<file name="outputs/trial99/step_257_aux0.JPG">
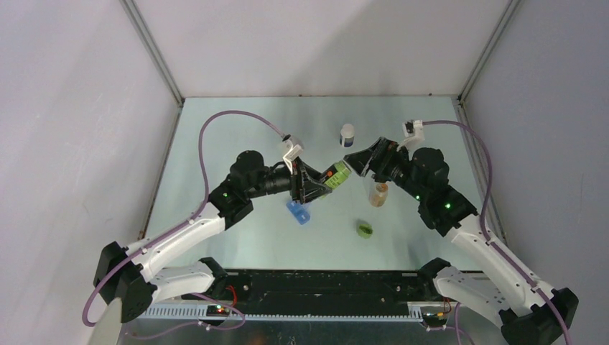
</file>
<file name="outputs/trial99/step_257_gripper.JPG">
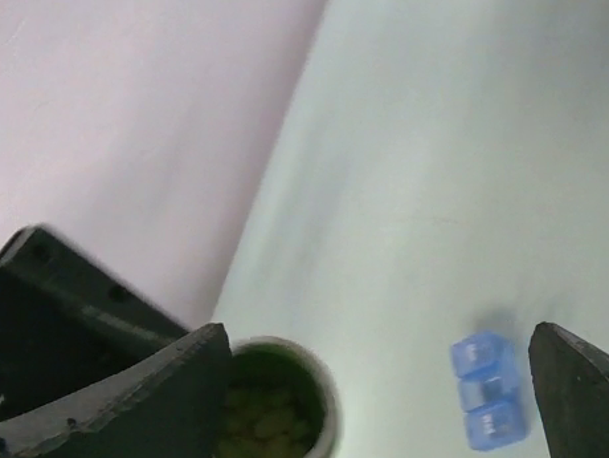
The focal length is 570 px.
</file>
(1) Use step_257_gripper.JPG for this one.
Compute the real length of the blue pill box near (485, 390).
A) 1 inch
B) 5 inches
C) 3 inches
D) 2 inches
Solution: C
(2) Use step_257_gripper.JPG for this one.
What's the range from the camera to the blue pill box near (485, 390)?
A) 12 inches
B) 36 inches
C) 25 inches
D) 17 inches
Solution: D
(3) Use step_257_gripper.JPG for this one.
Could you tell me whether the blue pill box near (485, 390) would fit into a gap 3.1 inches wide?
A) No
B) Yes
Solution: B
